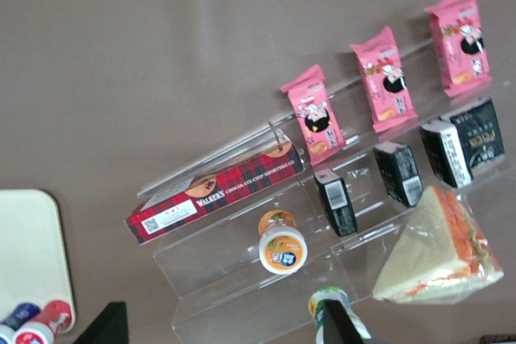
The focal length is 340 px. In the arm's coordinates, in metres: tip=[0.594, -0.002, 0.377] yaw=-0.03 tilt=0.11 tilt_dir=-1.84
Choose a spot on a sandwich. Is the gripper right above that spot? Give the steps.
Sandwich: pixel (440, 262)
Spot straight below the gripper: (247, 180)
Gap right in the image ≈ 0.183 m
Gap up in the image ≈ -0.054 m
Image right, in the arm's axes = (cos(yaw), sin(yaw)) = (cos(-0.03), sin(-0.03)) = (1.000, -0.030)
Image up, in the arm's axes = (-sin(yaw), cos(yaw)) = (0.030, 1.000)
Move = gap right · image right + gap up · image up = 0.183 · (1.000, -0.030) + (-0.054) · (0.030, 1.000) = (0.181, -0.059) m
Target = tip + move = (0.594, -0.002) + (0.181, -0.059) = (0.775, -0.061) m
Length of the move = √(0.181² + (-0.059)²) = 0.190 m
Lined up (within 0.02 m)? 0.190 ≥ 0.02, so no
